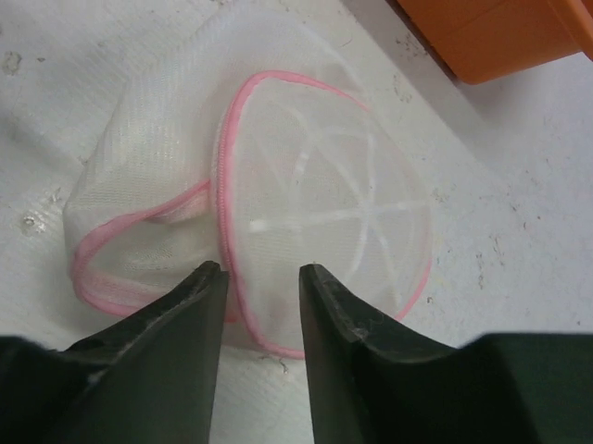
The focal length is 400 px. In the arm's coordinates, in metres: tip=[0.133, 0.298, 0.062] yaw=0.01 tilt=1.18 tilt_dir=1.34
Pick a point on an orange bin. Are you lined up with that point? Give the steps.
Orange bin: pixel (518, 37)
Going straight down, the gripper lands at: (244, 274)
Offset right in the image ≈ 0.202 m
Offset up in the image ≈ 0.175 m
Image right, in the arm's axes = (cos(yaw), sin(yaw)) = (cos(0.01), sin(0.01)) = (1.000, 0.010)
Image up, in the arm's axes = (-sin(yaw), cos(yaw)) = (-0.010, 1.000)
Move = offset right × image right + offset up × image up = 0.202 × (1.000, 0.010) + 0.175 × (-0.010, 1.000) = (0.200, 0.177) m
Target = tip + move = (0.133, 0.298) + (0.200, 0.177) = (0.333, 0.475) m
Distance to move = √(0.200² + 0.177²) = 0.267 m
Lined up (within 0.02 m)? 0.267 ≥ 0.02, so no
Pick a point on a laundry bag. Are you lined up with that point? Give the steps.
Laundry bag: pixel (325, 185)
Going straight down, the gripper lands at: (244, 274)
Offset right in the image ≈ 0.038 m
Offset up in the image ≈ 0.043 m
Image right, in the arm's axes = (cos(yaw), sin(yaw)) = (cos(0.01), sin(0.01)) = (1.000, 0.010)
Image up, in the arm's axes = (-sin(yaw), cos(yaw)) = (-0.010, 1.000)
Move = offset right × image right + offset up × image up = 0.038 × (1.000, 0.010) + 0.043 × (-0.010, 1.000) = (0.038, 0.043) m
Target = tip + move = (0.133, 0.298) + (0.038, 0.043) = (0.171, 0.341) m
Distance to move = √(0.038² + 0.043²) = 0.057 m
Lined up (within 0.02 m)? 0.057 ≥ 0.02, so no
